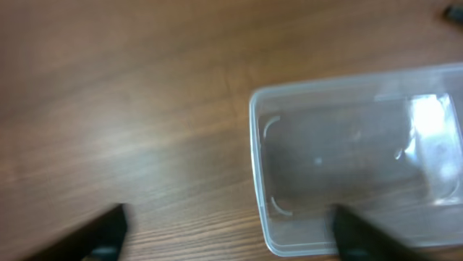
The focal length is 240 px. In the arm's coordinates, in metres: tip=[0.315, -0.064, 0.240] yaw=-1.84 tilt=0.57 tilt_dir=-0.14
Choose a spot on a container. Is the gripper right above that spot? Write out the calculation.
Container: pixel (356, 136)
Spot straight below the gripper: (244, 173)
Gap right in the picture ≈ 0.166 m
Gap up in the picture ≈ 0.056 m
Picture right, in the arm's axes = (cos(yaw), sin(yaw)) = (cos(-1.84), sin(-1.84)) = (-0.266, -0.964)
Picture up, in the arm's axes = (-sin(yaw), cos(yaw)) = (0.964, -0.266)
Move = gap right * picture right + gap up * picture up = 0.166 * (-0.266, -0.964) + 0.056 * (0.964, -0.266) = (0.010, -0.175) m
Target = tip + move = (0.315, -0.064) + (0.010, -0.175) = (0.325, -0.239) m
Distance to move = sqrt(0.010^2 + (-0.175)^2) = 0.175 m
Lined up (within 0.02 m)? 0.175 >= 0.02, so no
